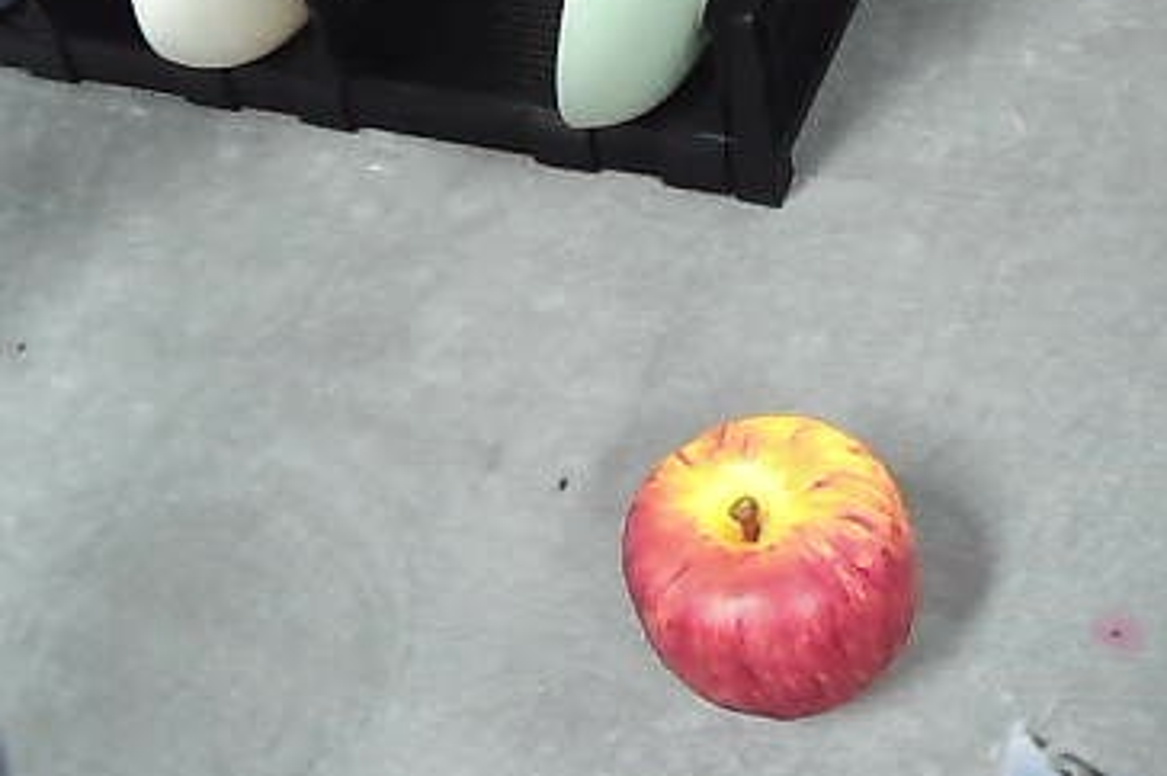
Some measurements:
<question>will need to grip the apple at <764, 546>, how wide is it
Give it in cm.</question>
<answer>Best guess: 6.7 centimeters.</answer>
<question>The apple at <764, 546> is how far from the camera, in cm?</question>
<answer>About 33.7 centimeters from the camera.</answer>
